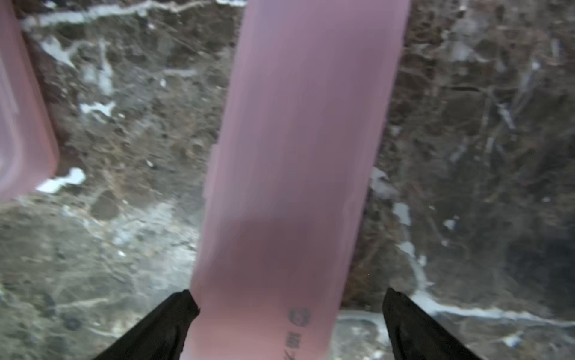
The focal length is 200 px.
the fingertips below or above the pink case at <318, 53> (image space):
Below
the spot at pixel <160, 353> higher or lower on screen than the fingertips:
Lower
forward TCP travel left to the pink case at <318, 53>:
6cm
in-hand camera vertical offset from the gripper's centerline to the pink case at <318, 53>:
10cm up
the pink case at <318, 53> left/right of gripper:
Right
